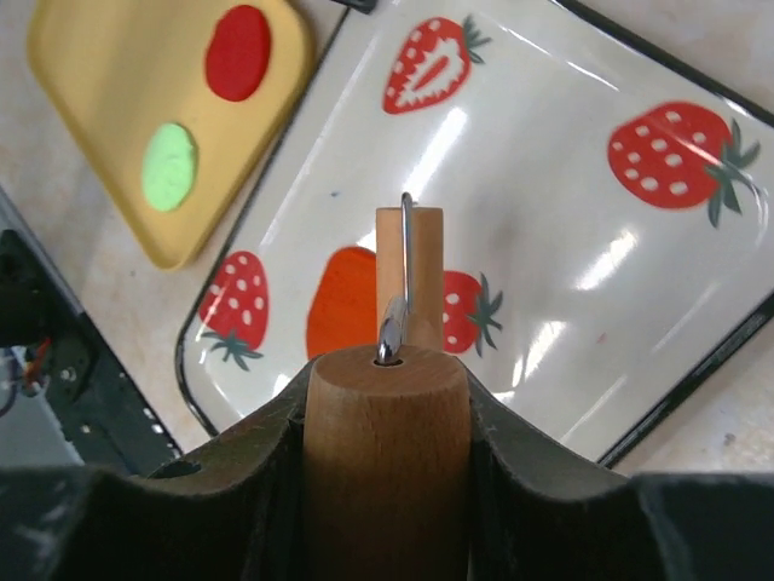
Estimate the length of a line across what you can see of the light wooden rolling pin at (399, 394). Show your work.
Actual size: about 2.7 cm
Opposite edges: (307, 394), (467, 394)
Size in pixels = 467 - 307 = 160 px
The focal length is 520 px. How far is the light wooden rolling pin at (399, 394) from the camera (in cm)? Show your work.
Depth = focal length * actual size / size in pixels = 520 * 2.7 / 160 = 8.8 cm
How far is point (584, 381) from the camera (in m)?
0.259
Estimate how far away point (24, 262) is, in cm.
53.0
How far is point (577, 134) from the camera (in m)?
0.252
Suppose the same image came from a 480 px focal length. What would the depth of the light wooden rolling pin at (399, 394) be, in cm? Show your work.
Depth = focal length * actual size / size in pixels = 480 * 2.7 / 160 = 8.1 cm
